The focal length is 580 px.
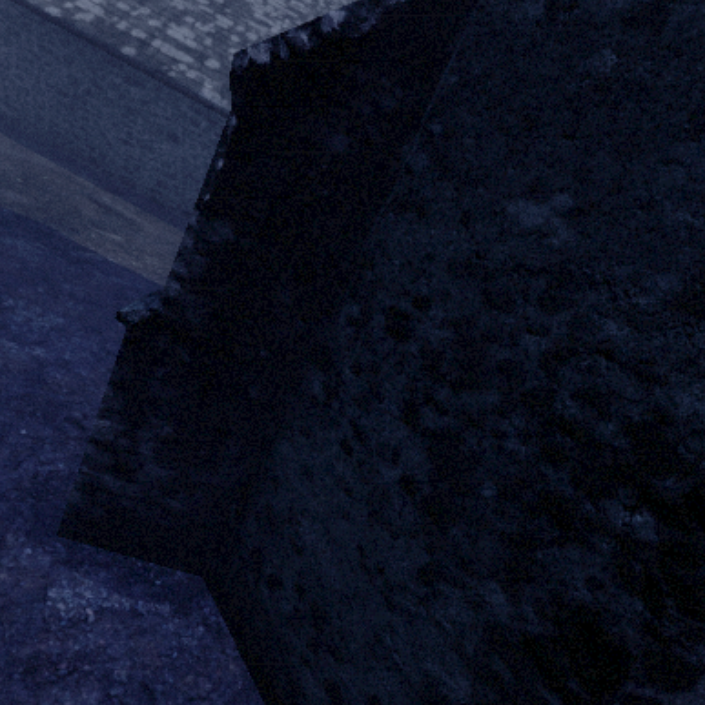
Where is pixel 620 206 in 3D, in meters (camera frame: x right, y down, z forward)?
(1.26, -0.66, 2.83)

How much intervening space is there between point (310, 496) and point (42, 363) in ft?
15.6

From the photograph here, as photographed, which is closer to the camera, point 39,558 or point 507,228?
point 507,228

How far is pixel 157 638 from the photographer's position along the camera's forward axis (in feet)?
14.8

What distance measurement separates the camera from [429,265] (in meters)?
3.69

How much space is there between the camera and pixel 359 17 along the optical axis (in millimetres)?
3762

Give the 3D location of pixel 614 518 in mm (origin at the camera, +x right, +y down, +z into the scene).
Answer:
(1221, 779, 2590)

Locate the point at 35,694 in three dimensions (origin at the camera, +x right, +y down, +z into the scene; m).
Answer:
(-2.16, 2.35, 3.75)

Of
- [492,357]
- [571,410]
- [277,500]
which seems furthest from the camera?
[277,500]

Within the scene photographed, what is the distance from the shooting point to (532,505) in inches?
114

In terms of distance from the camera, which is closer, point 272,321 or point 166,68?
point 272,321

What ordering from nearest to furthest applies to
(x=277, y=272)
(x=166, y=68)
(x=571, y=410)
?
(x=571, y=410) → (x=277, y=272) → (x=166, y=68)

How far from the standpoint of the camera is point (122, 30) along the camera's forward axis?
1567cm

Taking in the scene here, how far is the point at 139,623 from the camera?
15.0 ft

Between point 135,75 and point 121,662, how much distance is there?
14.9 meters

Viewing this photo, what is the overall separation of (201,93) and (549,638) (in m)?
15.2

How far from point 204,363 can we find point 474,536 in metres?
2.46

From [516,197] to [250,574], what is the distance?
353 cm

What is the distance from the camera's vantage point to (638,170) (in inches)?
110

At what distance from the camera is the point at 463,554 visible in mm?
3176

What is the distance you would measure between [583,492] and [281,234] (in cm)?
263

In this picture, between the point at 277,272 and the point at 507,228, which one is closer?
the point at 507,228

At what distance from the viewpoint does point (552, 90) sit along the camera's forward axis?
126 inches
